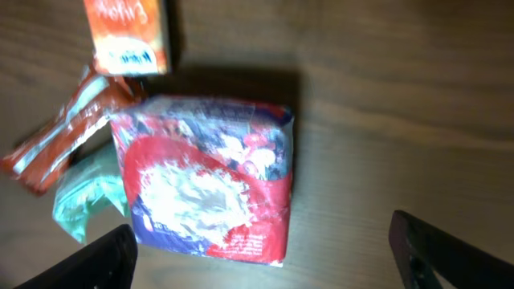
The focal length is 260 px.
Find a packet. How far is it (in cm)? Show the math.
Location: (204, 148)
Opposite edges: (121, 170), (290, 186)
Apparent size = sqrt((290 - 121)^2 + (186 - 170)^2) = 170 px
Actual size ≈ 12.2 cm
Depth = focal length * actual size / apparent size = 260 * 12.2 / 170 = 18.7 cm
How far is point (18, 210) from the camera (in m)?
0.31
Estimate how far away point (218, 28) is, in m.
0.20
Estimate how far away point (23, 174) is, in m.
0.25
